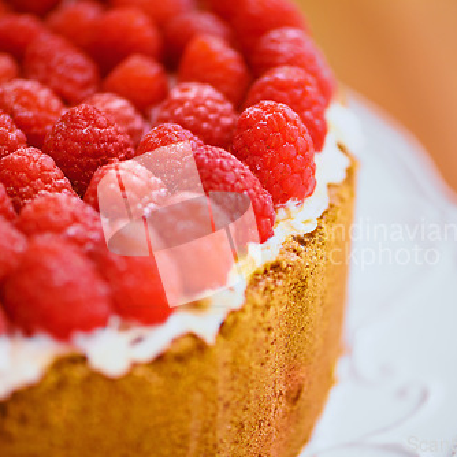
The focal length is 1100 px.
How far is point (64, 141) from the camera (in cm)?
25.2
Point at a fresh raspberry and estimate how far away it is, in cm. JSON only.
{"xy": [56, 290], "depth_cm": 21.1}
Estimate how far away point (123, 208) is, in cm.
22.9
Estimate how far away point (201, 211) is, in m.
0.227
